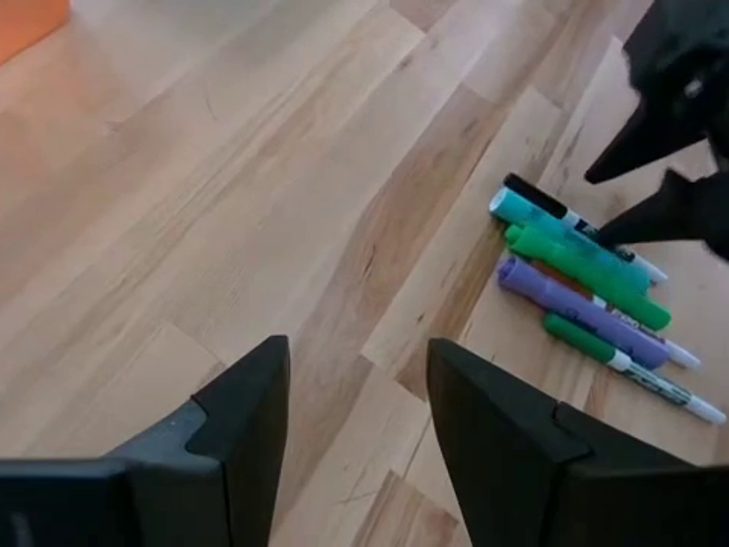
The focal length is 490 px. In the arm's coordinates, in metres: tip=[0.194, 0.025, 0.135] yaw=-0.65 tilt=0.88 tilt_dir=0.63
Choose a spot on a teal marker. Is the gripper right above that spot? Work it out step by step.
Teal marker: at (509, 207)
Where the gripper would land: (245, 450)
Gap right in the picture ≈ 0.155 m
Gap up in the picture ≈ 0.153 m
Picture right, in the arm's axes = (cos(yaw), sin(yaw)) = (cos(-0.65), sin(-0.65)) = (0.796, -0.605)
Picture up, in the arm's axes = (-sin(yaw), cos(yaw)) = (0.605, 0.796)
Move = gap right · picture right + gap up · picture up = 0.155 · (0.796, -0.605) + 0.153 · (0.605, 0.796) = (0.216, 0.028) m
Goal = tip + move = (0.194, 0.025) + (0.216, 0.028) = (0.410, 0.053) m
Length of the move = √(0.216² + 0.028²) = 0.218 m
Lined up (within 0.02 m)? 0.218 ≥ 0.02, so no
